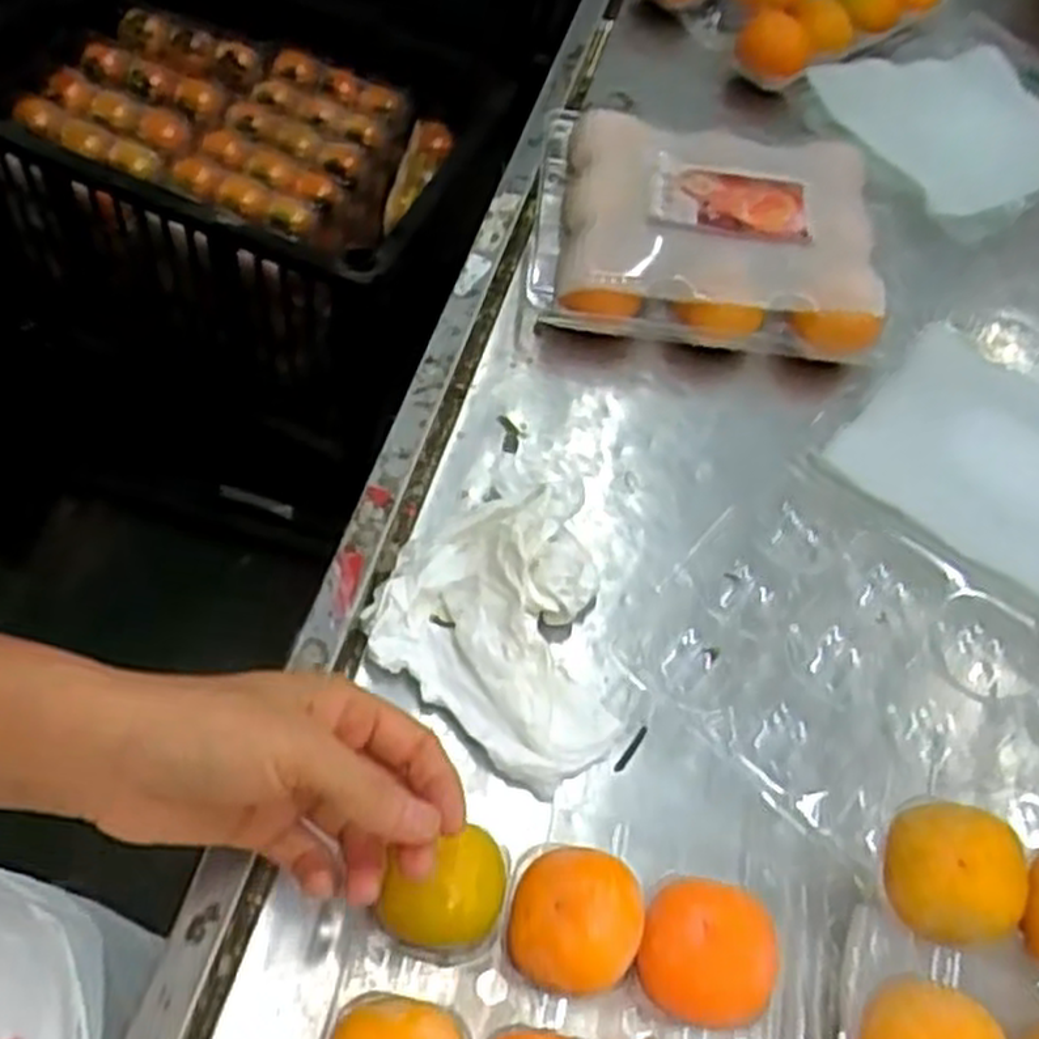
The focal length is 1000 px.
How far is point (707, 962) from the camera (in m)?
0.381
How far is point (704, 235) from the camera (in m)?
0.568
